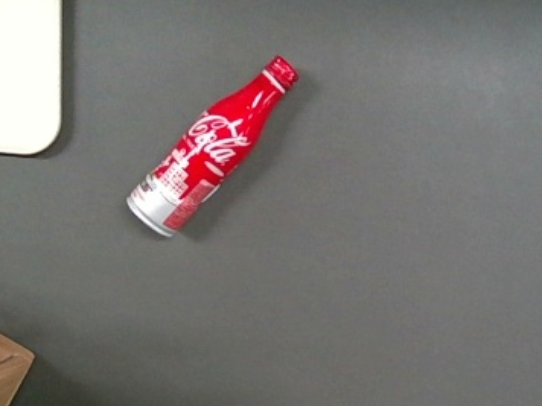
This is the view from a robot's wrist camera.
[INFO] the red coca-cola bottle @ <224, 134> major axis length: 185mm
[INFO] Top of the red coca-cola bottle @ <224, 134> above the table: 51mm
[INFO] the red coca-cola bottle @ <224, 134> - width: 48mm
